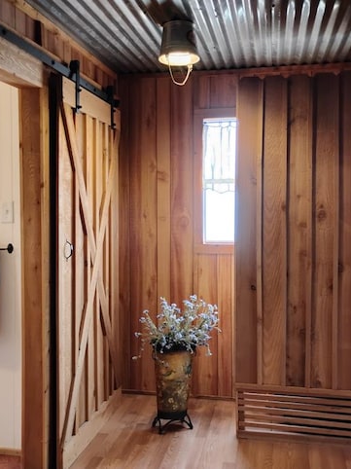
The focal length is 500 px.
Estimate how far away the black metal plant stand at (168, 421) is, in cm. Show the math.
Endpoints: (151, 424), (190, 418)
True size ≈ 26.1 cm
Size in the image = √((190 - 151)² + (424 - 418)²) = 39 px
Distance = focal length · true size / size in the image = 500 · 26.1 / 39 = 334.6 cm
